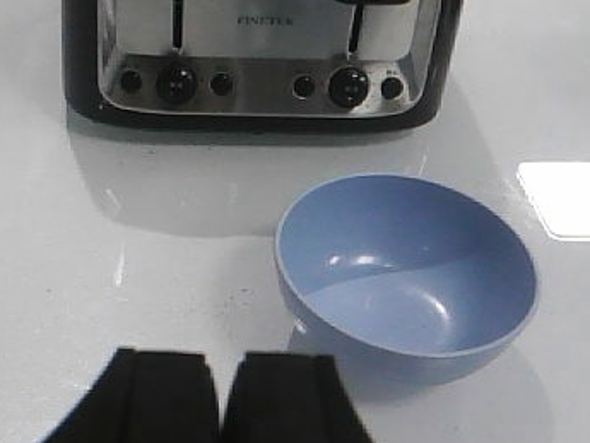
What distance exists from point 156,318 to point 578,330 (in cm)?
23.9

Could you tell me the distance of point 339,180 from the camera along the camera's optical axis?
0.475 metres

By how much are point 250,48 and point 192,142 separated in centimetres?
8.0

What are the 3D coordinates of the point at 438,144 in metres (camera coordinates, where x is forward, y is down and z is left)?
(0.619, -0.056, -0.103)

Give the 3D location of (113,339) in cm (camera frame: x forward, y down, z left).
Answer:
(44.4, 6.3, 9.7)

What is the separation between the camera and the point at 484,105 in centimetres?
66.6

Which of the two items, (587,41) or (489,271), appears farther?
(587,41)

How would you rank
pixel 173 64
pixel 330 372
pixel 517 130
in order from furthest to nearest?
pixel 517 130 > pixel 173 64 > pixel 330 372

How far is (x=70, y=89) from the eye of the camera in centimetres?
56.0

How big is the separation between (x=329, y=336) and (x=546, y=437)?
125mm

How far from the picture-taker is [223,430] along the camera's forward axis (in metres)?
0.106

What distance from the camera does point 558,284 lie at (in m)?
0.521

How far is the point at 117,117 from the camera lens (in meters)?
0.564

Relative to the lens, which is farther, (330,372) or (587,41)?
(587,41)

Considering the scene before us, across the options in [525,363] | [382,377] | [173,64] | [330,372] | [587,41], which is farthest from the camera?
[587,41]

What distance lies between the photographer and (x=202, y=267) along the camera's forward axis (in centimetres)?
49.4

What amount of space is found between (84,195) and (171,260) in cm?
8.2

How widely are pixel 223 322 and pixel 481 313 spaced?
0.139 m

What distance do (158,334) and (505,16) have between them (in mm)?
494

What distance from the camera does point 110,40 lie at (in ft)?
1.750

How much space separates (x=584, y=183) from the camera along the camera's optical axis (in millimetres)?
602

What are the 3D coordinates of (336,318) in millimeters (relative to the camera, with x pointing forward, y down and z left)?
(467, 54, -22)

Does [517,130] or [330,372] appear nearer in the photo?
[330,372]
